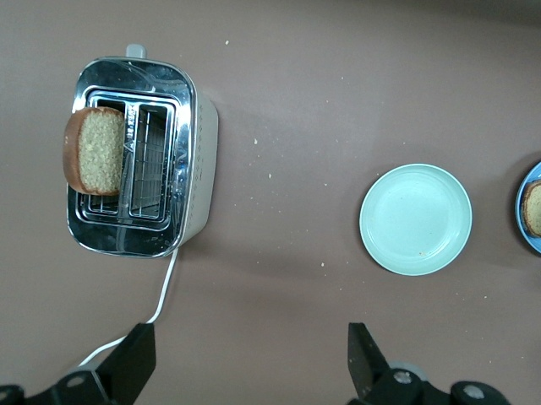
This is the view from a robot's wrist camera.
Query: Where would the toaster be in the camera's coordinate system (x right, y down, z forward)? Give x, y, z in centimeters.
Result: -14.1, 0.3, 41.1
